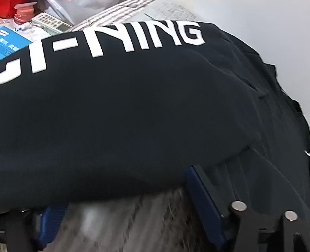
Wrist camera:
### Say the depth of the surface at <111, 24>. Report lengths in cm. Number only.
20

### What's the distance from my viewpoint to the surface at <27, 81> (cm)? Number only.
10

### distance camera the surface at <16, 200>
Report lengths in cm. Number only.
6

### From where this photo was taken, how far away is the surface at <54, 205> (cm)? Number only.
8

